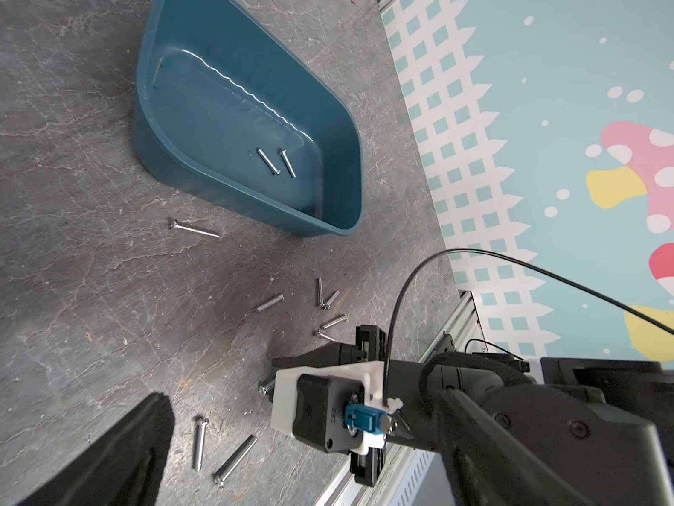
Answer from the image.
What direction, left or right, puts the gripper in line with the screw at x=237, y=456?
left
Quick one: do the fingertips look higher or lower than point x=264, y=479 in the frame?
higher
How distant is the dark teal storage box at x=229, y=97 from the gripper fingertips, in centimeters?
29.8
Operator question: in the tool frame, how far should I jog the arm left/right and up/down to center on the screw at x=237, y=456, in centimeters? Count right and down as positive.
(-5.1, 16.2)
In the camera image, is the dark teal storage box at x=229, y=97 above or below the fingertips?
above
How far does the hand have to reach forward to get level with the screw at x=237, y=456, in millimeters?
76
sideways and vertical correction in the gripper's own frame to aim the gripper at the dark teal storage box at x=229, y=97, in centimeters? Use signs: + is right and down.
(-7.4, -8.5)
